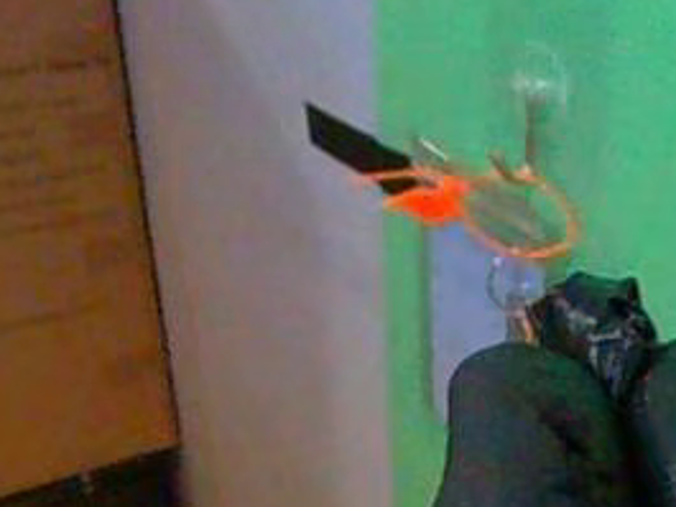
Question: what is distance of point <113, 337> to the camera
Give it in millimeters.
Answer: 719

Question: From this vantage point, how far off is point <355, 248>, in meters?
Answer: 0.434

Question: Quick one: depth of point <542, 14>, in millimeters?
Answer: 279

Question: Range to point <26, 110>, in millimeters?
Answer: 658

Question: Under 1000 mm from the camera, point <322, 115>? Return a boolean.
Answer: true

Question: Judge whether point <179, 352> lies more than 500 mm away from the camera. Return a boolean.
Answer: true

